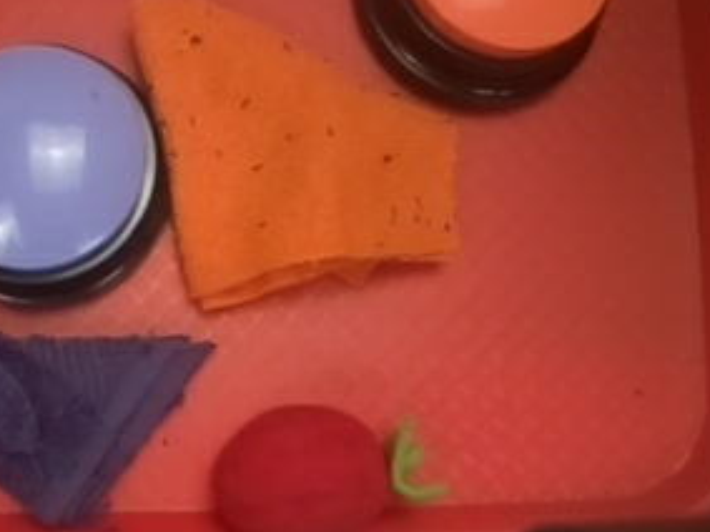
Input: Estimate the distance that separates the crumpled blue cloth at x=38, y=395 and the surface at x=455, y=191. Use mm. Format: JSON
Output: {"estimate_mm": 158}
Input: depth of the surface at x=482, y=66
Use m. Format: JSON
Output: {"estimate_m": 0.295}
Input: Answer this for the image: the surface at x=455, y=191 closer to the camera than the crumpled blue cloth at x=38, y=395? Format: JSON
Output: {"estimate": false}
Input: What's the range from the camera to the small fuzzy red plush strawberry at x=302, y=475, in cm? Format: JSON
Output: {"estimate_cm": 23.9}
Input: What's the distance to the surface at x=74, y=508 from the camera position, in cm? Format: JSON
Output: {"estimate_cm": 24.8}
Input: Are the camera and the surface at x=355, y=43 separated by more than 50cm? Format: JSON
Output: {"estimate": false}
